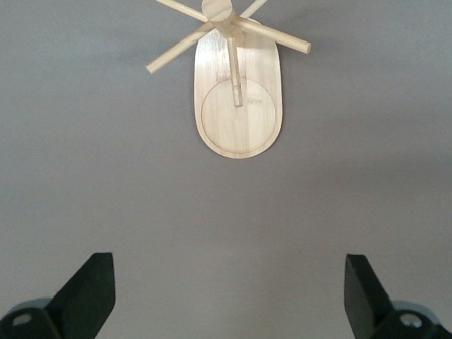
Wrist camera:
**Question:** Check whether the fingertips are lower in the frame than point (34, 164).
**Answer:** Yes.

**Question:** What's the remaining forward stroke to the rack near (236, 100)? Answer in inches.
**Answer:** 11.0 in from the fingertips.

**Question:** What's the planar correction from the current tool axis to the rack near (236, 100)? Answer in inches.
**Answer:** Move 0.4 in left and 2.8 in up.

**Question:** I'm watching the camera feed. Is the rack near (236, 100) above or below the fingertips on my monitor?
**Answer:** The rack near (236, 100) appears above the fingertips in the picture.

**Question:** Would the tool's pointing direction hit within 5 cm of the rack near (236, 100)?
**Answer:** no

